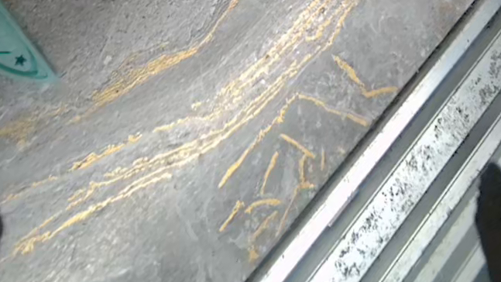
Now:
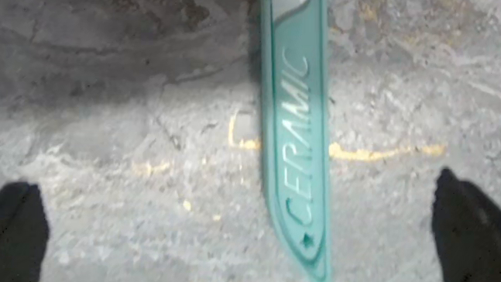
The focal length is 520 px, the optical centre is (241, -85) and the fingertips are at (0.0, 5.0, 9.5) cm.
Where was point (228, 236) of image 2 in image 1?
out of view
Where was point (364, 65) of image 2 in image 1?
out of view
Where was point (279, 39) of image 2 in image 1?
out of view
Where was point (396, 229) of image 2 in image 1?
[88, 14]
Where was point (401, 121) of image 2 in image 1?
out of view
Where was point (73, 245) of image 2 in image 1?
out of view
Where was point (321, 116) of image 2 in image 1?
out of view
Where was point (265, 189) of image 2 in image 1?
out of view
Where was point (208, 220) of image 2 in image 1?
out of view
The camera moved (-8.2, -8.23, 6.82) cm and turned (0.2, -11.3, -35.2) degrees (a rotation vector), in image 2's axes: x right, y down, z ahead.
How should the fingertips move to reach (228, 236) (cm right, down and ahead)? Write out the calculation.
In image 1: out of view, so can't triangulate
Estimated depth ≈ 15.4 cm
Right of the camera ≈ -0.4 cm
Down from the camera ≈ 8.9 cm
From the fingertips = (right, down, depth) − fingertips = (-0.4, 8.9, 15.4) − (0.0, 5.0, 9.5) = (-0.4, 3.9, 5.9) cm
Would the fingertips close on that exact spot? no
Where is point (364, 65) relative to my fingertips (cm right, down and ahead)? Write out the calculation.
In image 1: out of view, so can't triangulate
Estimated depth ≈ 15.8 cm
Right of the camera ≈ 3.7 cm
Down from the camera ≈ 4.3 cm
From the fingertips = (right, down, depth) − fingertips = (3.7, 4.3, 15.8) − (0.0, 5.0, 9.5) = (3.7, -0.7, 6.3) cm
Would the fingertips close on that exact spot? no
